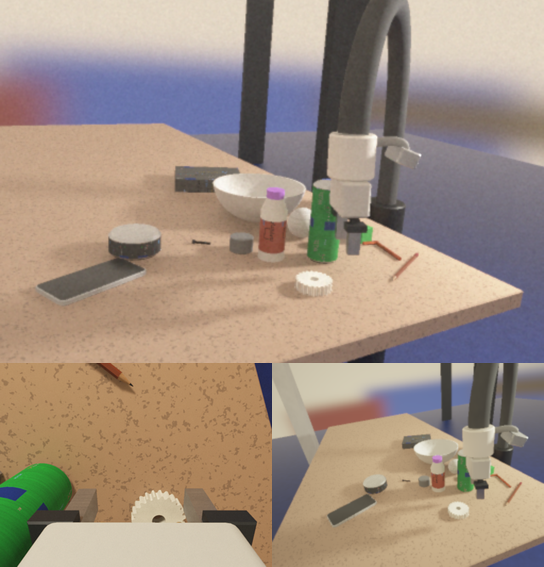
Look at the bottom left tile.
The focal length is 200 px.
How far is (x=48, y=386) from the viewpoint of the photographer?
174mm

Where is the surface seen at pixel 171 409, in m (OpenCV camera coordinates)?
(0.033, -0.052, 0.184)

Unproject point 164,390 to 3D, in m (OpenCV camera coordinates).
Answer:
(0.026, -0.068, 0.179)

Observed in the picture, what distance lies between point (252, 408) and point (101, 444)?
0.148 meters

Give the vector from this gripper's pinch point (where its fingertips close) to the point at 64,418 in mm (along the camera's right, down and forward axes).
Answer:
(-70, -68, 39)

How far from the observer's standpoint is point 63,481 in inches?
7.20

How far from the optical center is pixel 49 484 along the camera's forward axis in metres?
0.161

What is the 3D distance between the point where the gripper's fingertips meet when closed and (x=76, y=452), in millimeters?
87

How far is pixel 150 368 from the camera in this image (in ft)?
0.567

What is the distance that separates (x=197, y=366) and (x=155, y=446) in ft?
0.261

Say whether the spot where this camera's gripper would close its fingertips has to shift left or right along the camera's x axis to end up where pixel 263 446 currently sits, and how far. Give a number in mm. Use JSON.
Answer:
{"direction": "right", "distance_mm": 126}

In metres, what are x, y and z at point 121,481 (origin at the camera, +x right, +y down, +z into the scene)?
(-0.015, 0.016, 0.204)

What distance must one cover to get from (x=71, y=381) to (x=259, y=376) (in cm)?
86.1

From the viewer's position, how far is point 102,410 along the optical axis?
18.2cm

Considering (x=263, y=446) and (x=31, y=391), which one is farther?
(x=263, y=446)

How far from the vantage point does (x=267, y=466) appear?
20.6 cm

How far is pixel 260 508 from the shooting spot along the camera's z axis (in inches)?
8.69

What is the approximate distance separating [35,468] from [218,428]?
0.571 ft

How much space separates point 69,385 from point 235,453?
0.563 ft

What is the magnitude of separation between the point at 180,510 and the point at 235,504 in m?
0.067

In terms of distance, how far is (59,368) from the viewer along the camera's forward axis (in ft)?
0.558

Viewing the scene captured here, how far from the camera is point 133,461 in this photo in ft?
0.650
